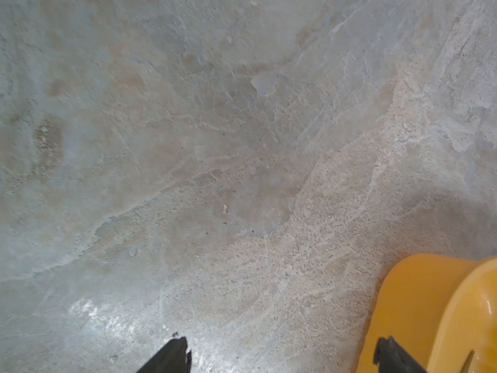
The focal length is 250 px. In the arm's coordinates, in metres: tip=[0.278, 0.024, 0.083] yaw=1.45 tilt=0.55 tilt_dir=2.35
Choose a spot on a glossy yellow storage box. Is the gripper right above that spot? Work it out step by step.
Glossy yellow storage box: at (492, 315)
Spot straight below the gripper: (245, 282)
Error right in the picture ≈ 0.228 m
Error up in the picture ≈ -0.053 m
Picture right, in the arm's axes = (cos(yaw), sin(yaw)) = (cos(1.45), sin(1.45)) = (0.121, 0.993)
Picture up, in the arm's axes = (-sin(yaw), cos(yaw)) = (-0.993, 0.121)
Move = error right · picture right + error up · picture up = 0.228 · (0.121, 0.993) + (-0.053) · (-0.993, 0.121) = (0.080, 0.220) m
New position = tip + move = (0.278, 0.024) + (0.080, 0.220) = (0.358, 0.244) m
Length of the move = √(0.080² + 0.220²) = 0.234 m
Lined up (within 0.02 m)? 0.234 ≥ 0.02, so no
